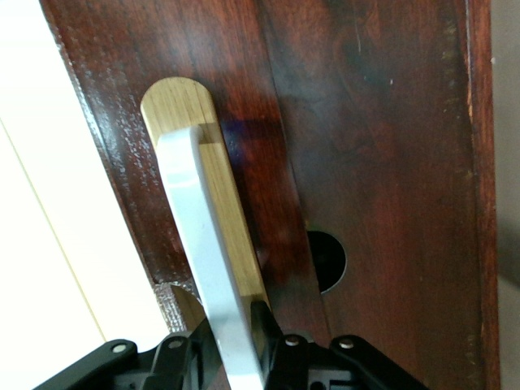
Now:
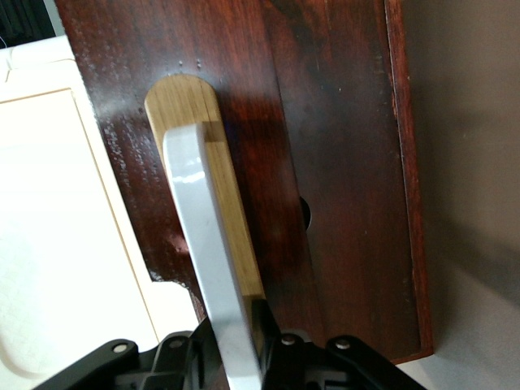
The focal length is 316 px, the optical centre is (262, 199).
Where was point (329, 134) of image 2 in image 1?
[374, 147]
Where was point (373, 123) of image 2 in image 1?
[437, 130]
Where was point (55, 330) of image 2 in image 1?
out of view
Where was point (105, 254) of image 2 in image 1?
[60, 320]
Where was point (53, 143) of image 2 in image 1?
out of view
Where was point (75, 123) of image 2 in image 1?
out of view
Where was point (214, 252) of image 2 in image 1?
moved
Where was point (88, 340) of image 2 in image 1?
out of view
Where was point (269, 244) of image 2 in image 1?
moved
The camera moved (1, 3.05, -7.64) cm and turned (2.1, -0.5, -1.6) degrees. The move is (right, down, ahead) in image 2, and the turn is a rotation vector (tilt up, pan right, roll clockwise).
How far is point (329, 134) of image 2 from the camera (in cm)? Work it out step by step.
In image 1: (374, 147)
Lens distortion: small
Corrected for the turn = (374, 147) rotated by (-2.1, 0.5, 1.6) degrees = (378, 162)
Shift in x = 378 − 329 = 49 px
Pixels from centre = 378 − 262 = 116 px
Depth = (focal length × move right − pixels from centre × move ahead) ÷ shift = (316 × 1 − 116 × (-7.64)) ÷ 49 = (316 − (-886.24)) ÷ 49 = 1202.24 ÷ 49 = 24.5 cm
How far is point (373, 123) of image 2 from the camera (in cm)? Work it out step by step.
In image 1: (437, 130)
Lens distortion: small
Corrected for the turn = (437, 130) rotated by (-2.1, 0.5, 1.6) degrees = (441, 147)
Shift in x = 441 − 373 = 68 px
Pixels from centre = 441 − 262 = 179 px
Depth = (focal length × move right − pixels from centre × move ahead) ÷ shift = (316 × 1 − 179 × (-7.64)) ÷ 68 = (316 − (-1367.56)) ÷ 68 = 1683.56 ÷ 68 = 24.8 cm
